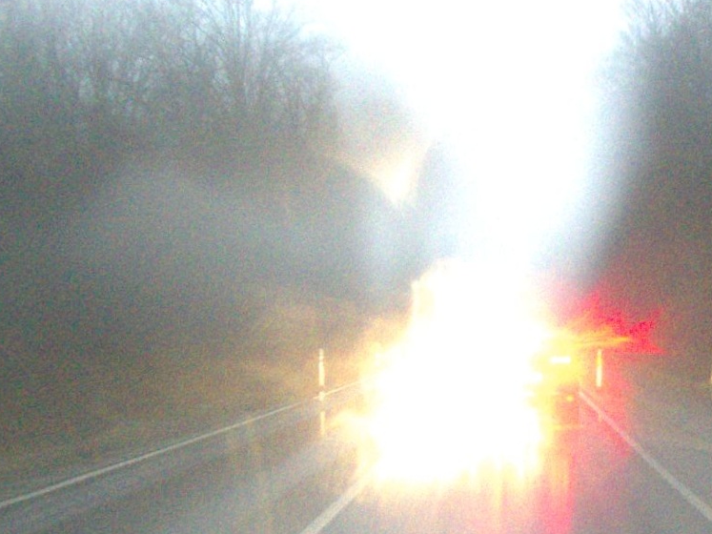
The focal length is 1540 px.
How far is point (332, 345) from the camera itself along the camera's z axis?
45.9 meters

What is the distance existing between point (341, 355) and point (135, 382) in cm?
597

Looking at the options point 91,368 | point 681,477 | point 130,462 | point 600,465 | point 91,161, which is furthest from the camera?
point 91,161

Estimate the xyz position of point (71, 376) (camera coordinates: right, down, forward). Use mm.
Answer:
(-6189, 2288, 34718)

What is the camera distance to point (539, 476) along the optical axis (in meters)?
23.7

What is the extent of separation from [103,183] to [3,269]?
14.0 metres

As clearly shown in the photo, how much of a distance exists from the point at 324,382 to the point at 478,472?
2234 centimetres

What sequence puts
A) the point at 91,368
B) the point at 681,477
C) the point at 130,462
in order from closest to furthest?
1. the point at 681,477
2. the point at 130,462
3. the point at 91,368

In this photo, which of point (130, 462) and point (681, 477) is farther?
point (130, 462)

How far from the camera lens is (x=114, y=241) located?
4020 centimetres

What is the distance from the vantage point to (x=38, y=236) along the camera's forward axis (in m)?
33.5

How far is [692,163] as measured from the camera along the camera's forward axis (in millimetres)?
61083

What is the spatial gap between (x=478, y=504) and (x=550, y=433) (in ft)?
5.08

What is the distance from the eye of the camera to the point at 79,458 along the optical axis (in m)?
21.0

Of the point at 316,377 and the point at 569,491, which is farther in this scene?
the point at 316,377

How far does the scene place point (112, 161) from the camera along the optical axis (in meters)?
46.0

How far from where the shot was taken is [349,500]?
46.0 feet

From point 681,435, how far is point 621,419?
99 centimetres

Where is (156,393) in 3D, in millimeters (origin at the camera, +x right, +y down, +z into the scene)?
(-5697, 3502, 45555)

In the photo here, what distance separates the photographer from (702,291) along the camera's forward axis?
60.9 meters

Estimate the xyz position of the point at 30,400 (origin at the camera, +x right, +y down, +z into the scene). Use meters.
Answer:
(-6.51, 2.57, 32.06)

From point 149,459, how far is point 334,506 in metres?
7.78
